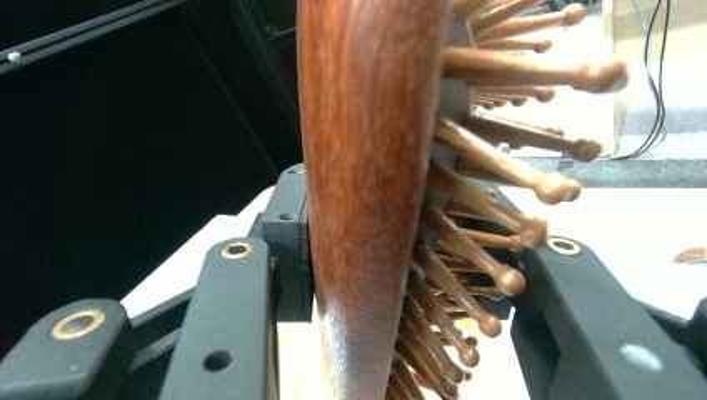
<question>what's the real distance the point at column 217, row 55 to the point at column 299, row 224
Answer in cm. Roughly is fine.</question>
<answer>128 cm</answer>
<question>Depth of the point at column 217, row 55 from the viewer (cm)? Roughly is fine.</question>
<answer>119 cm</answer>
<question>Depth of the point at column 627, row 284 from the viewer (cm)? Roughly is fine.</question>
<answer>23 cm</answer>
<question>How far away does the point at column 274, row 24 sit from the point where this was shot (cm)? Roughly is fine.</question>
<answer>119 cm</answer>
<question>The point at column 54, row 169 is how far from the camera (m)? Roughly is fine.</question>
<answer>0.93 m</answer>
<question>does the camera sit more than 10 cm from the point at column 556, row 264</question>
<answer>no</answer>
